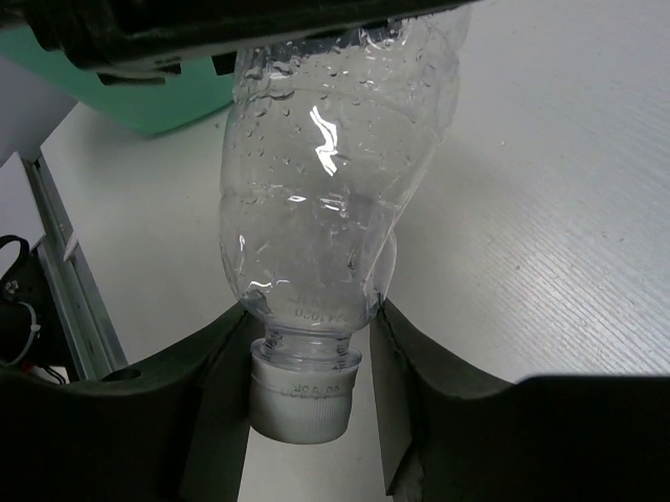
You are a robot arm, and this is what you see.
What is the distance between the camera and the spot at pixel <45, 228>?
49.6 cm
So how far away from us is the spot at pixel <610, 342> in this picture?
22.5 cm
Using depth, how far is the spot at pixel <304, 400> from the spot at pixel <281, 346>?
1.5 cm
